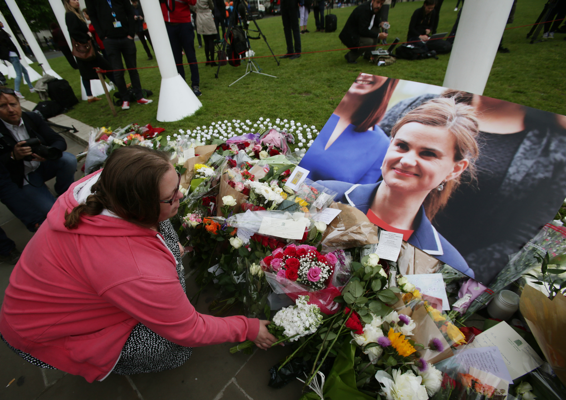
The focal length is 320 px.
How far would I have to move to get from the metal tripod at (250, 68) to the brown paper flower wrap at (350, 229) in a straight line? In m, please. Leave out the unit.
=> 3.25
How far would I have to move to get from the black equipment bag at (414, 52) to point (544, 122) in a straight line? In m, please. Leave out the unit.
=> 2.81
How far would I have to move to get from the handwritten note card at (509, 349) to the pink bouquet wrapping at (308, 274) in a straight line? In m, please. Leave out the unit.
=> 0.67
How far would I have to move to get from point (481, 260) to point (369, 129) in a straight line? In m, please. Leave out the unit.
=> 0.73
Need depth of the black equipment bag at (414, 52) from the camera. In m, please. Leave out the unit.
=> 3.66
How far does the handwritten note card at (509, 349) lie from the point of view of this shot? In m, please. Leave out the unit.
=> 1.01
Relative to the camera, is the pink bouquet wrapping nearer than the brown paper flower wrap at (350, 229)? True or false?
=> true
